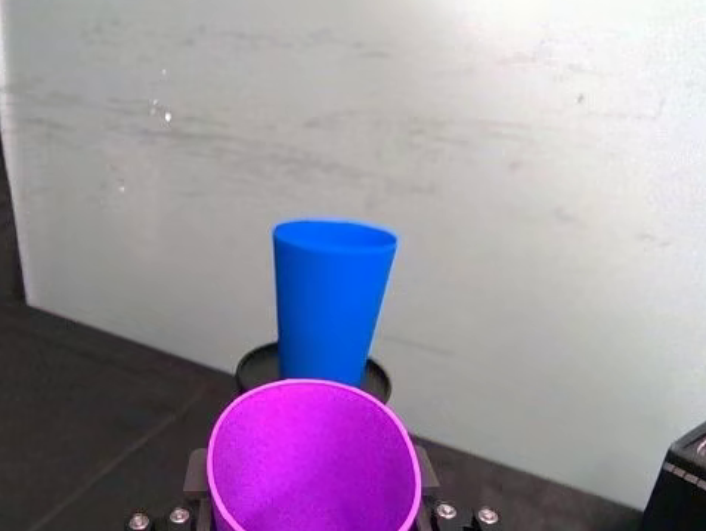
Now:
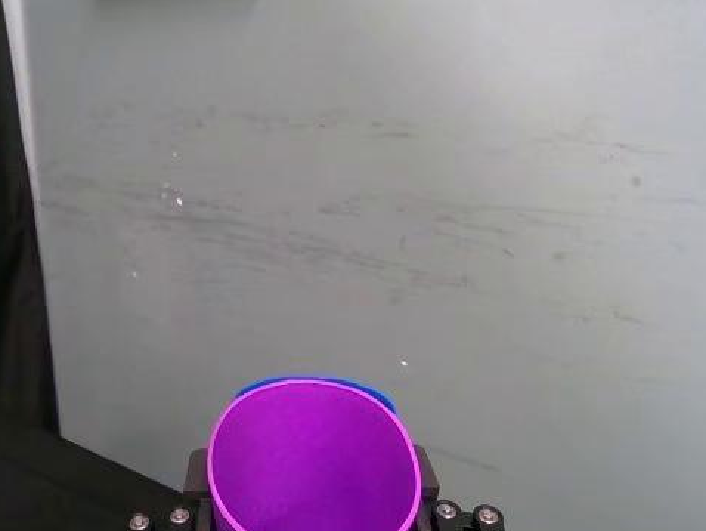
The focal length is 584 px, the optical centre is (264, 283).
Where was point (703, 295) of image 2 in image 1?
[630, 196]
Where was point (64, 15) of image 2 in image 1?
out of view
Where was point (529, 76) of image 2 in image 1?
[497, 1]
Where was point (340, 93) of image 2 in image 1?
[326, 14]
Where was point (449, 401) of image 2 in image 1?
[415, 296]
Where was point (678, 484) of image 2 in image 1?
[600, 357]
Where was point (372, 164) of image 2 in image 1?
[354, 82]
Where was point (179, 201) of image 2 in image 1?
[167, 118]
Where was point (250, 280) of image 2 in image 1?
[236, 191]
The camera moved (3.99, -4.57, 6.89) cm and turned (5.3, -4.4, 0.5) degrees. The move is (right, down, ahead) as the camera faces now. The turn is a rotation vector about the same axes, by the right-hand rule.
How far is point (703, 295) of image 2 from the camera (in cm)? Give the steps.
In image 1: (630, 196)
Lens distortion: small
With the camera's turn undone = (630, 196) rotated by (-5.3, 4.4, -0.5) degrees = (691, 244)
Disparity in y = 244 − 295 = -51 px
Pixels from centre = 244 − 283 = -39 px
Depth = (focal length × move down − pixels from centre × move ahead) / disparity = (584 × (-4.57) − (-39) × 6.89) / (-51) = (-2668.88 − (-268.71)) / (-51) = -2400.17 / (-51) = 47.1 cm
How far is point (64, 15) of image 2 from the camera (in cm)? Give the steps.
In image 1: out of view, so can't triangulate
Estimated depth ≈ 82.3 cm
